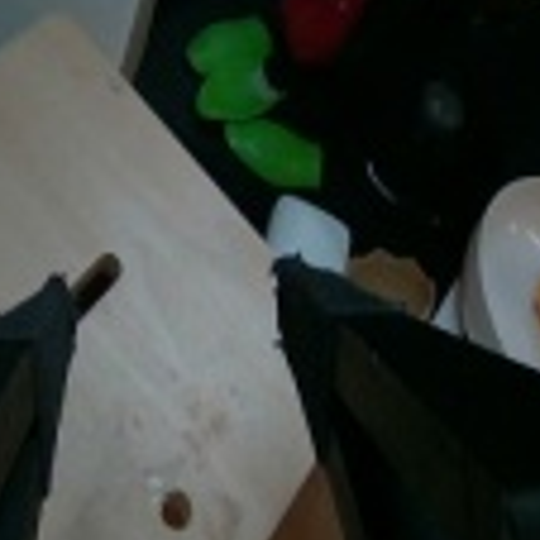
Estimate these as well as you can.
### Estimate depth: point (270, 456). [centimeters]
21.7

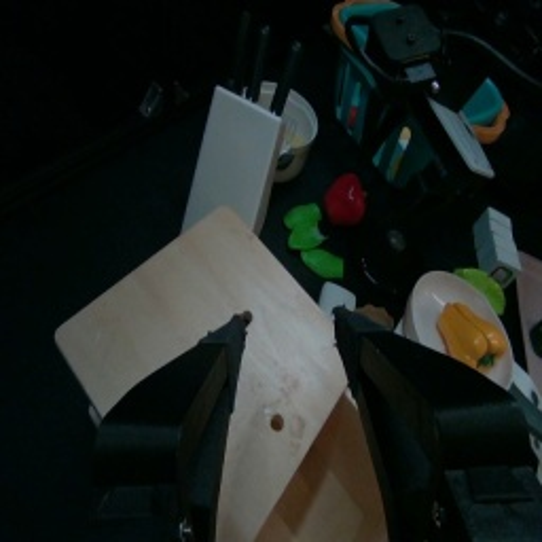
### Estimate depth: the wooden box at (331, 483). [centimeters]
27.7

